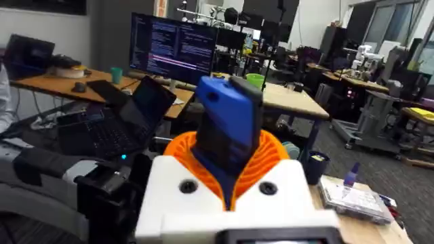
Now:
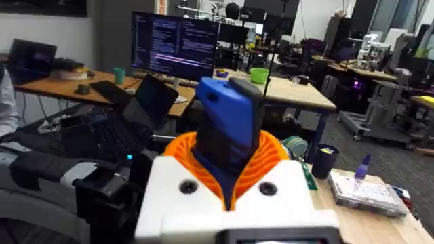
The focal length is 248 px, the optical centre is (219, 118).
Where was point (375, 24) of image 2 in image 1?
[369, 35]
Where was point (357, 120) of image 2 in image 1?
[349, 129]
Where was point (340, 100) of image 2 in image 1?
[333, 108]
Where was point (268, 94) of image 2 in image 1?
[263, 100]
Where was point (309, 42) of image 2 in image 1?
[305, 50]
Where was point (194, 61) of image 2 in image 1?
[191, 64]
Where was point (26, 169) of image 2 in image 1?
[28, 165]
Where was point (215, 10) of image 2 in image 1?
[214, 14]
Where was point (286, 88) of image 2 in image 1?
[281, 94]
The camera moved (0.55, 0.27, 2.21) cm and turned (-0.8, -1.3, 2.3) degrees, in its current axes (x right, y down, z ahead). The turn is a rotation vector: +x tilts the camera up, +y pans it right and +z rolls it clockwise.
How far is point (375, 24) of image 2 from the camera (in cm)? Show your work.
Same point in image 1: (369, 35)
Lens distortion: small
Without the rotation = (369, 35) rotated by (0.8, 1.3, -2.3) degrees = (374, 24)
Shift in x = 374 - 375 = -1 px, too small to triangulate
Depth by eye ≈ 543.4 cm
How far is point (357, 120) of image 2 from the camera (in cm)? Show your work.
Same point in image 1: (349, 129)
Lens distortion: small
Without the rotation = (349, 129) rotated by (0.8, 1.3, -2.3) degrees = (356, 120)
Shift in x = 356 - 357 = -1 px, too small to triangulate
Depth by eye ≈ 334.0 cm
